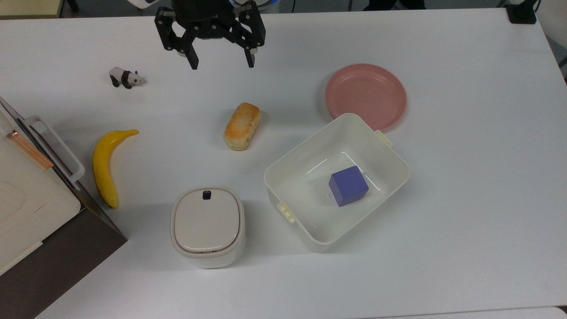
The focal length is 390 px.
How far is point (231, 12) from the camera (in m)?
0.537
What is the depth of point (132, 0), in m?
0.436
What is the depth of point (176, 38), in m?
0.593
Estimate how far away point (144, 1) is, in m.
0.440
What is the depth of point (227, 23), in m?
0.542
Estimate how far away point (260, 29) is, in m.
0.573
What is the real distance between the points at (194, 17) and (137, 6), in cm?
8.1
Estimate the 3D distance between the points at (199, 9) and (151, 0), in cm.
6.6
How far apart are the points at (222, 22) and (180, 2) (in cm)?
6.9
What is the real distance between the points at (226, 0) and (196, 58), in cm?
14.0
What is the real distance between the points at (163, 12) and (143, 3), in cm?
11.5
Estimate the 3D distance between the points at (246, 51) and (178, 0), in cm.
13.0
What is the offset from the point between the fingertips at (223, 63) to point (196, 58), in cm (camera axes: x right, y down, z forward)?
-4.4, -0.8, 0.3
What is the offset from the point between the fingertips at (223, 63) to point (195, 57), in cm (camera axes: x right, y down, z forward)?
-4.4, -0.8, 0.0
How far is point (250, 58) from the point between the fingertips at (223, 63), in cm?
5.3
